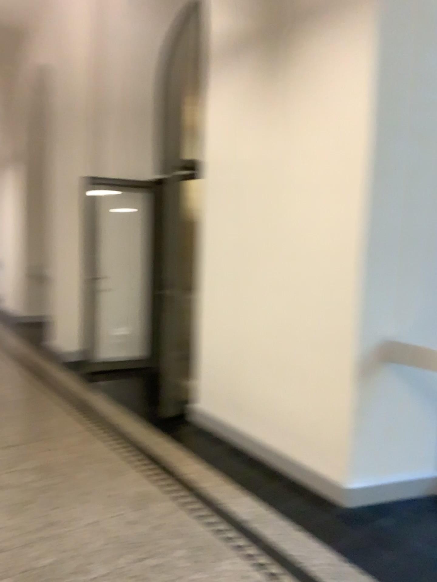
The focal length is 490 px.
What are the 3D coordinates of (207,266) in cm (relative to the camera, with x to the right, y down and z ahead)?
(-10, -18, 381)

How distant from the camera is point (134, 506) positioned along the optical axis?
2.65 metres

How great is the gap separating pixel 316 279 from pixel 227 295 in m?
0.89

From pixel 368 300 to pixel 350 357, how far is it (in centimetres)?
34

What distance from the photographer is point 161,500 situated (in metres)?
2.73

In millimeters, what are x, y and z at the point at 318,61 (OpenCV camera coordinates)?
(573, -1319, 2814)

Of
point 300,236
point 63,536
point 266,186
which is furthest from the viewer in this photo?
point 266,186

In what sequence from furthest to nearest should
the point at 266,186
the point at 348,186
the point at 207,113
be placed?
the point at 207,113, the point at 266,186, the point at 348,186

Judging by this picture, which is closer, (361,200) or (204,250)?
(361,200)

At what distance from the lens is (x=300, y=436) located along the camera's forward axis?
119 inches

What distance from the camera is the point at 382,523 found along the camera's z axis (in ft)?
8.41

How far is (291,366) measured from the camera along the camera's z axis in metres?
3.07

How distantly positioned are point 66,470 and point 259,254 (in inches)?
73.1

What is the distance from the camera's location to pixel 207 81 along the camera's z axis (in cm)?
374

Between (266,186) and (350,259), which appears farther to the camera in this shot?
(266,186)

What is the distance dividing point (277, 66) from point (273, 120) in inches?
13.1

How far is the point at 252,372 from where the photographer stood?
338 cm

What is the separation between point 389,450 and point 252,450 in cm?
92

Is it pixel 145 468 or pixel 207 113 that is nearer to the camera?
pixel 145 468

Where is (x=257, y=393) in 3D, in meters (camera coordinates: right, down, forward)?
(0.26, 0.72, 3.35)

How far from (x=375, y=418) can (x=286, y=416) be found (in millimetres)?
562

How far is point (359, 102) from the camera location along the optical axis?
2605 millimetres

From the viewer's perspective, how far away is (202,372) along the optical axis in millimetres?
3867
